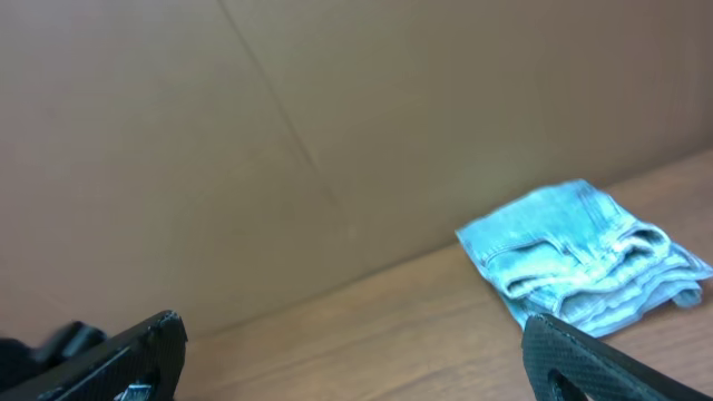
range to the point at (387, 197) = 0.632 m
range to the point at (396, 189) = 0.625 m
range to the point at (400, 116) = 0.567 m
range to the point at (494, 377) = 0.409 m
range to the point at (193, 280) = 0.714 m
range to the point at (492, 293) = 0.521 m
